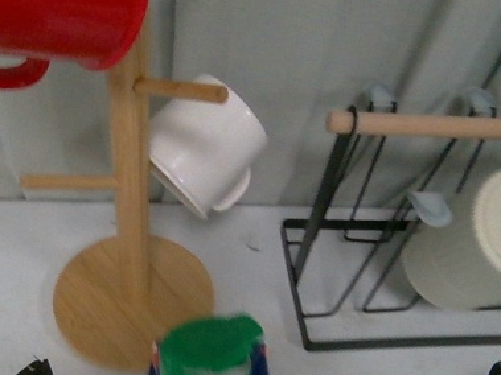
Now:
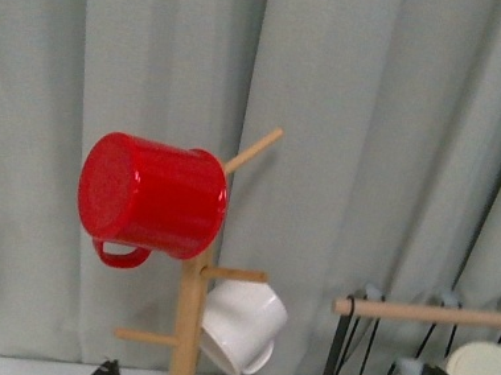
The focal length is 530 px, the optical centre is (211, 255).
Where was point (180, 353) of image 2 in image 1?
[125, 196]
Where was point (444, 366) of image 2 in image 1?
[471, 201]
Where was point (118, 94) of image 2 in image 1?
out of view
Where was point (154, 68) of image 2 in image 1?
out of view
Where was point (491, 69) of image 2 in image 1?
out of view
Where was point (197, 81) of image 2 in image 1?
out of view
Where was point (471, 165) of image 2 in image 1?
out of view
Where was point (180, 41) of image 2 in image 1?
out of view
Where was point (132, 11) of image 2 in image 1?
out of view
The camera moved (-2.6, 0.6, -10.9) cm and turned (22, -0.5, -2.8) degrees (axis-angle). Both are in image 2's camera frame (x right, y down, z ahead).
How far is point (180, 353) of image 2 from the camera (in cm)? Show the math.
In image 1: (125, 196)
Lens distortion: small
With the camera's turn undone = (125, 196) rotated by (-22, 0.5, 2.8) degrees = (125, 399)
Shift in x = 125 - 180 = -55 px
Pixels from centre = 125 - 211 = -86 px
Depth = (focal length * move right - pixels from centre * move ahead) / shift = (530 * (-2.6) - (-86) * (-10.9)) / (-55) = (-1378 - 937.4) / (-55) = -2315.4 / (-55) = 42.1 cm
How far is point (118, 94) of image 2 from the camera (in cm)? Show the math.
In image 1: out of view, so can't triangulate
Depth: about 39.1 cm
